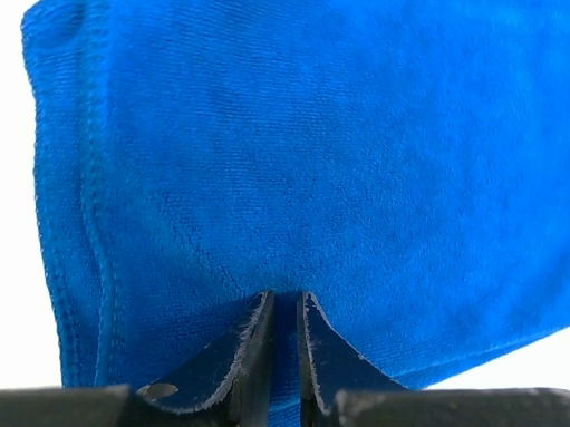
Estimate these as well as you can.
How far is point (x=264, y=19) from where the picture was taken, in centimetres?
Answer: 14.1 centimetres
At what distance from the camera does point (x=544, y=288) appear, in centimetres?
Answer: 19.9 centimetres
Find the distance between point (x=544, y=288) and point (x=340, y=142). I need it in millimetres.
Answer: 130 millimetres
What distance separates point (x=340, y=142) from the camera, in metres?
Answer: 0.153 metres
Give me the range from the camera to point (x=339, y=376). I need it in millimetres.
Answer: 78 millimetres
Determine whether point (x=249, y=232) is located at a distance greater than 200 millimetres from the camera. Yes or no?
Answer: no
